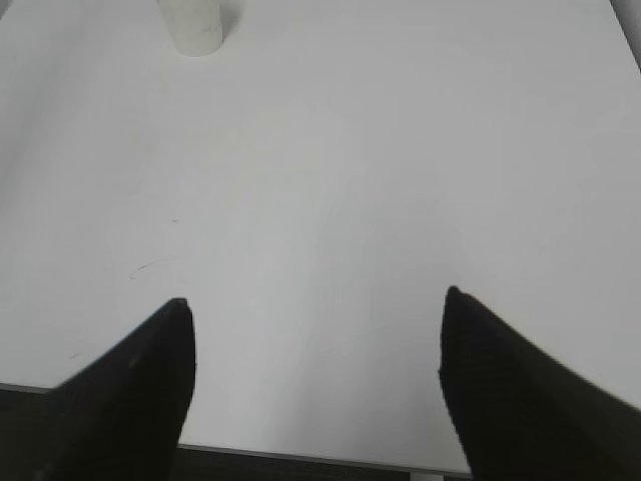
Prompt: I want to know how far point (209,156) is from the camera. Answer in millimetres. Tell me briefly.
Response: From where the picture was taken, point (209,156) is about 444 mm away.

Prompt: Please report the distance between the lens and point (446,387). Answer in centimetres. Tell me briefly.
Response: In camera coordinates, point (446,387) has a depth of 11.8 cm.

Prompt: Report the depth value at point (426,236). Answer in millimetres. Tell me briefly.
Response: The distance between the lens and point (426,236) is 397 mm.

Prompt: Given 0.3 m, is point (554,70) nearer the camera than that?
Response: Nope.

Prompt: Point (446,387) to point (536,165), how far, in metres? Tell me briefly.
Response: The actual distance between point (446,387) and point (536,165) is close to 0.371 m.

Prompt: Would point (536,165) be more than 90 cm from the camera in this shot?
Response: Nope.

